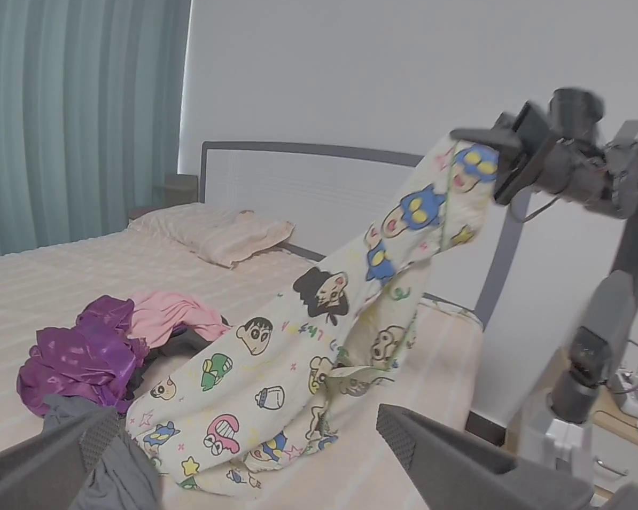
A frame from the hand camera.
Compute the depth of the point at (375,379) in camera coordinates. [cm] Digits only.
29.2
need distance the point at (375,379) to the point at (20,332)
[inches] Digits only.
27.5
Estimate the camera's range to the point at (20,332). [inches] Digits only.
13.9
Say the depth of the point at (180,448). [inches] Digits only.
9.0
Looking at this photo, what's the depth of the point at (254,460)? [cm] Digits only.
27.5
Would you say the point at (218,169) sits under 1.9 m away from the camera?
yes
